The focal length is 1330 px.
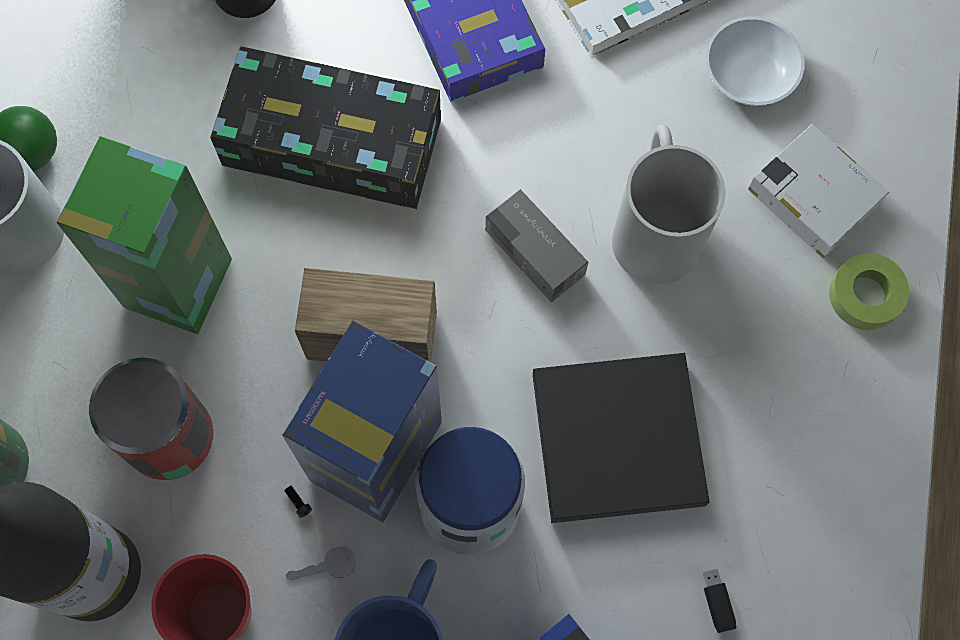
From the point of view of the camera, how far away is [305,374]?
110.8 cm

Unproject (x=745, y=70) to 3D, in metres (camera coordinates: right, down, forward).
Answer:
(0.238, -0.224, 1.193)

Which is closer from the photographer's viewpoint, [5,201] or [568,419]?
[568,419]

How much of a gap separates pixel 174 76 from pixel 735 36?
19.84 inches

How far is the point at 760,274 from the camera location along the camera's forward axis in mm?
1138

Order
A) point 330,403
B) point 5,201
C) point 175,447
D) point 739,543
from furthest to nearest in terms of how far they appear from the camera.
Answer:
point 5,201 → point 739,543 → point 175,447 → point 330,403

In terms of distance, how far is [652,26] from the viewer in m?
1.21

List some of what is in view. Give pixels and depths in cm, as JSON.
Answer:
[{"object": "block", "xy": [367, 305], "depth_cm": 104.1}, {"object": "plug", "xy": [718, 602], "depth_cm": 104.5}]

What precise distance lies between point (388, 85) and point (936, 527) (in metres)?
1.08

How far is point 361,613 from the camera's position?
0.99 metres

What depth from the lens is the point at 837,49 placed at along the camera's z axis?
1.21 metres

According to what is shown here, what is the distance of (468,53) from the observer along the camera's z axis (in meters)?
1.16

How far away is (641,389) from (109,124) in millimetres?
521

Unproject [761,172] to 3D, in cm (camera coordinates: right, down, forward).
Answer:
(24.1, -12.6, 113.8)

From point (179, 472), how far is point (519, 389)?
28.3cm

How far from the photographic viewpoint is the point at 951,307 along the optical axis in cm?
190.0

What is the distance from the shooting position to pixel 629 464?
3.500 ft

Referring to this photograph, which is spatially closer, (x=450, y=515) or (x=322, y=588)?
(x=450, y=515)
